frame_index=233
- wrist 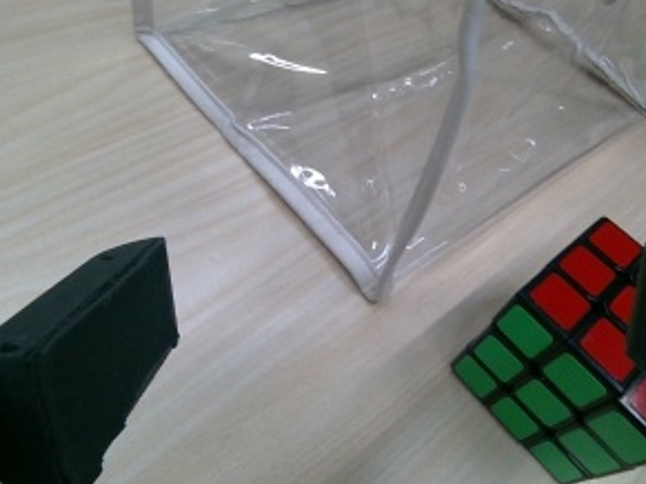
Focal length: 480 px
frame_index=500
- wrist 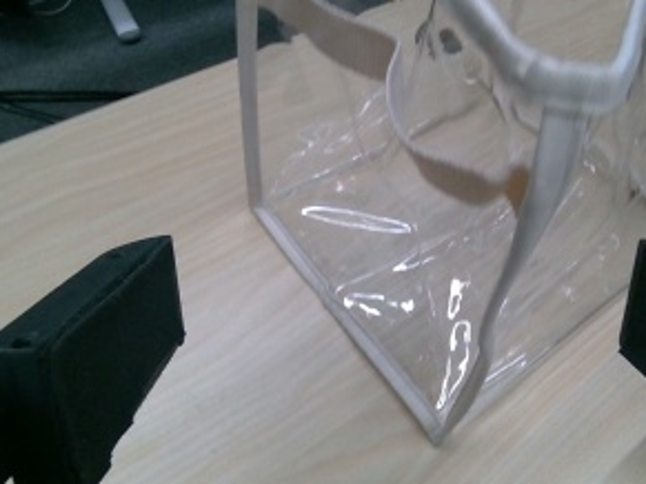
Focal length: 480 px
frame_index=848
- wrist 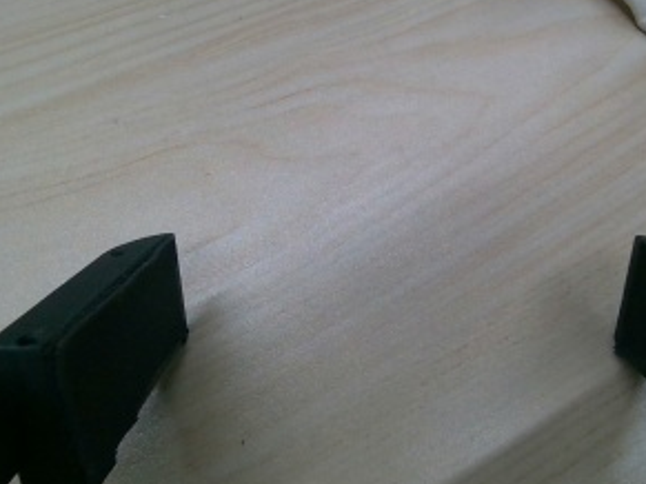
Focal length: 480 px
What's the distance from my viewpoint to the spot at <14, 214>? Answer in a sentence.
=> Its depth is about 0.120 metres.
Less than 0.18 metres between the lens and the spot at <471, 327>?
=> yes
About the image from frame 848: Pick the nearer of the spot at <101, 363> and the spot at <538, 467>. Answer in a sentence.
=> The closer one is the spot at <101, 363>.
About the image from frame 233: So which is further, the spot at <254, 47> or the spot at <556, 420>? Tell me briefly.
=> The spot at <254, 47>, I'd say.
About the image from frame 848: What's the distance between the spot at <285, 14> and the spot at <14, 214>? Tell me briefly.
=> Estimated: 0.091 metres.
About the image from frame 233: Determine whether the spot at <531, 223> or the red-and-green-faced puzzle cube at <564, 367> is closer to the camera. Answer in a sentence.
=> The red-and-green-faced puzzle cube at <564, 367> is closer to the camera.
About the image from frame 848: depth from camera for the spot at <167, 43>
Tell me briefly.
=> Roughly 0.142 metres from the viewpoint.
